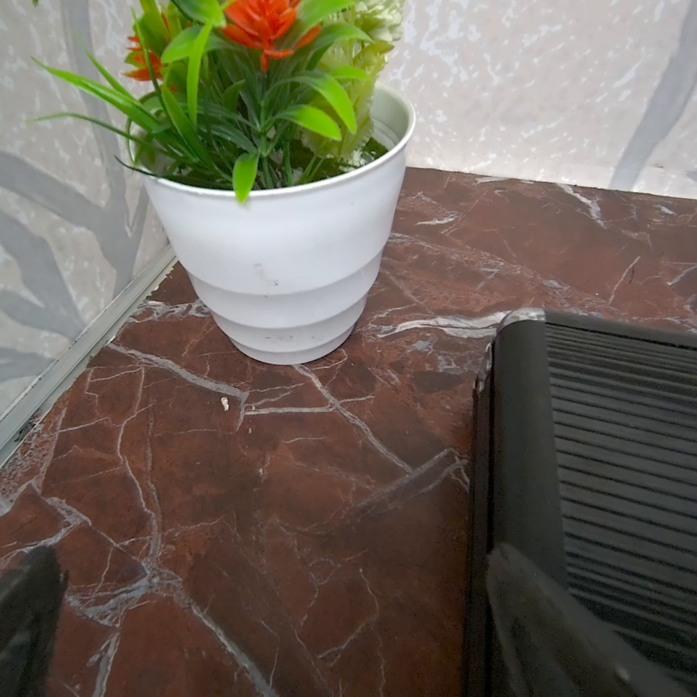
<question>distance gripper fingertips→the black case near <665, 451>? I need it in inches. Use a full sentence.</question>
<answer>The gap between the jaw tips and the black case is about 4.8 inches.</answer>
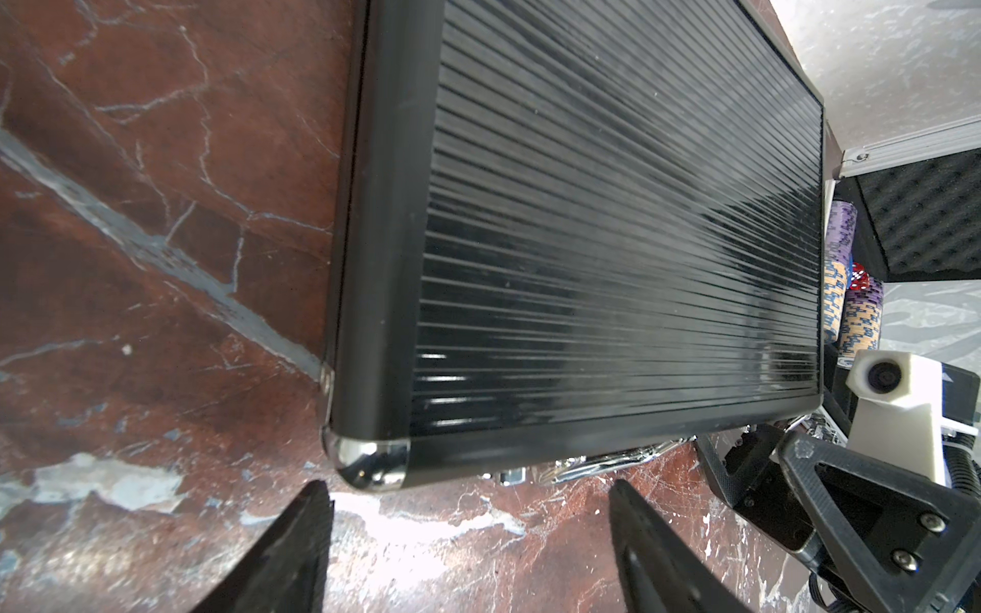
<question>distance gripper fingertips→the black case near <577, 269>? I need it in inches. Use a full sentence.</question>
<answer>The gap between the jaw tips and the black case near <577, 269> is about 2.7 inches.</answer>
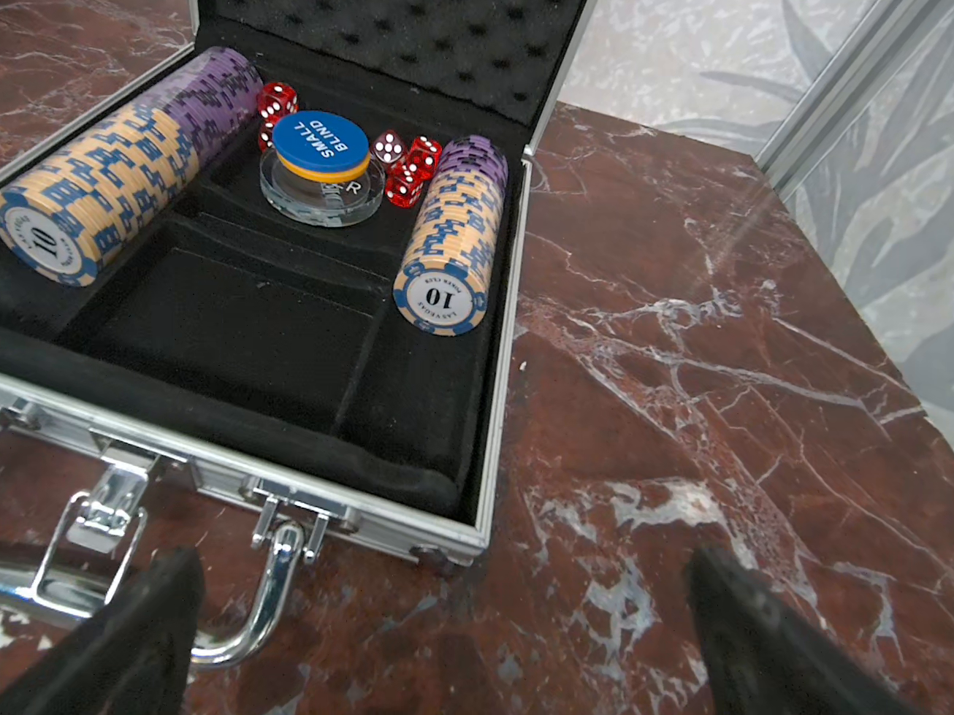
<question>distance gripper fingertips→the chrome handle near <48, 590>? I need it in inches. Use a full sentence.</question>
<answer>The gap between the jaw tips and the chrome handle near <48, 590> is about 4.4 inches.</answer>
